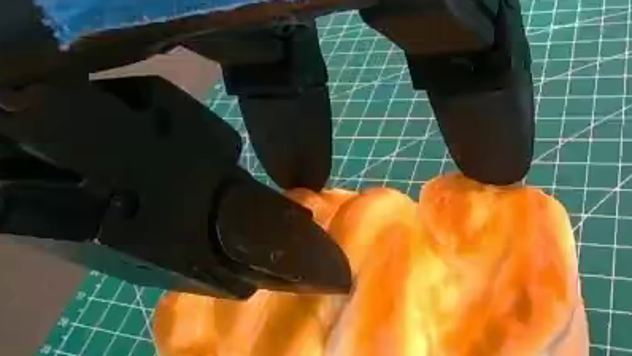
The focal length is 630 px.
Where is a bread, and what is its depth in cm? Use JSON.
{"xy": [454, 339], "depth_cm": 13.3}
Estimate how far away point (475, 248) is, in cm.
14.2
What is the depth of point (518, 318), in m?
0.130
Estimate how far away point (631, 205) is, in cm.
18.7
